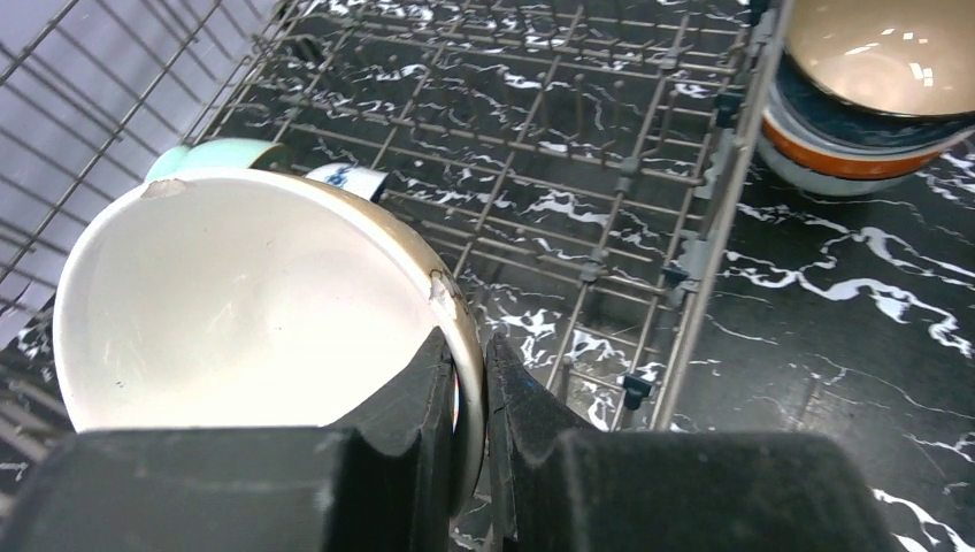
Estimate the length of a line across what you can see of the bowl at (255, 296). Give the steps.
Actual size ≈ 10.7 cm
Opposite edges: (61, 278), (482, 363)
Size in pixels = √((482 - 61)² + (363 - 278)²) = 429 px
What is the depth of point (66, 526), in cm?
3.0
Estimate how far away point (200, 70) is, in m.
0.49
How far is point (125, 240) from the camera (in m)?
0.12
